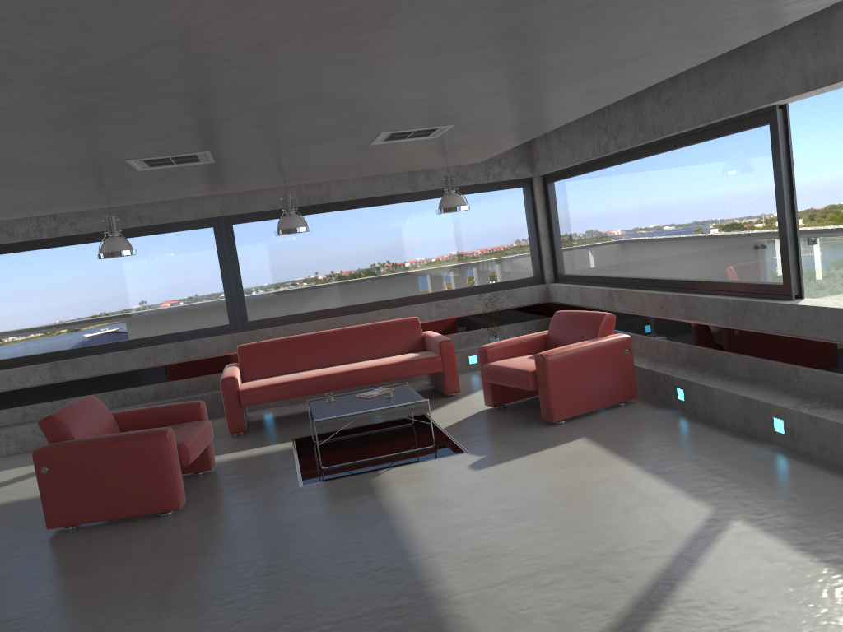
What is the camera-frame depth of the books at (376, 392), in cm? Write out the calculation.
Opposite edges: (355, 395), (393, 391)
Physical span across the view ~ 36.5 cm
Apparent span = sqrt((393 - 355)**2 + (395 - 391)**2) = 38 px
Focal length ~ 730 px
Depth = focal length * physical span / apparent span = 730 * 36.5 / 38 = 701.2 cm
